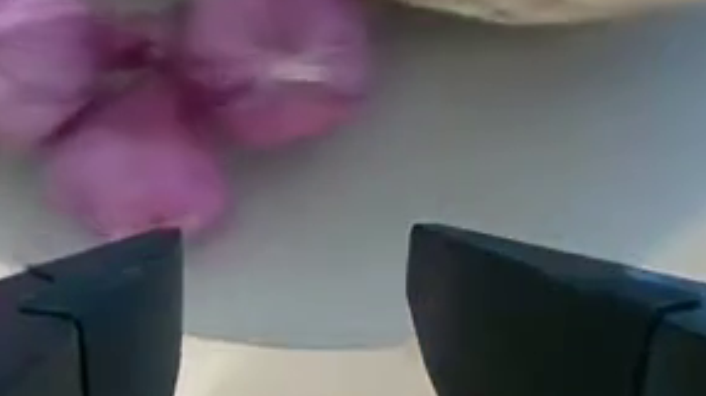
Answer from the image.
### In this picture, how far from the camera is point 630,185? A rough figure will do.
0.26 metres

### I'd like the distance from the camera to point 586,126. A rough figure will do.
0.26 metres

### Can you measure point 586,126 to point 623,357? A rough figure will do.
0.20 metres

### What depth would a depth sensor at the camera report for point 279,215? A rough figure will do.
0.24 metres

